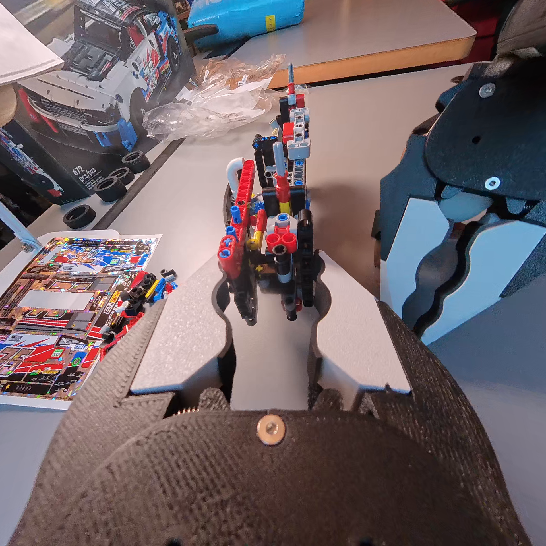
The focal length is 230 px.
Input: Estimate depth: the desk at pixel (369,124). Report lengths in centimetres. No need to be exact.
Output: Approximately 37 centimetres.
Input: Out of the spot at (306,245) and the spot at (229,61), which one is the farther away?
Output: The spot at (229,61) is farther.
Input: How much distance separates the camera from the spot at (31,239)? Report lengths in centimetres. No need to be exact.
Output: Roughly 30 centimetres.
